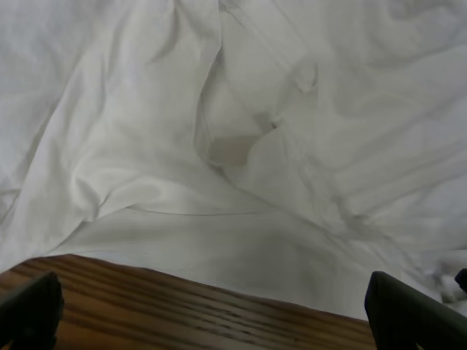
Is the white fabric at pixel (260, 147) on the gripper's line, within 4.4cm? Format: JSON
Answer: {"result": true}
Say the depth of the white fabric at pixel (260, 147). [centimetres] Format: JSON
Answer: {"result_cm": 20.9}
